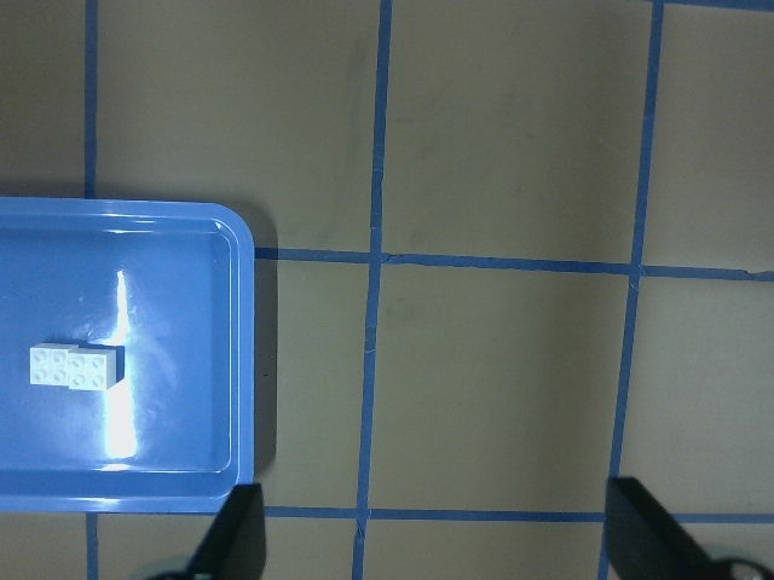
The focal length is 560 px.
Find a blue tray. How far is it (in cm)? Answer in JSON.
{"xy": [146, 278], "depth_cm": 48.6}
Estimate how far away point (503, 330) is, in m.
0.513
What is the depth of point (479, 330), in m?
0.512
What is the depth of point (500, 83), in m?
0.484
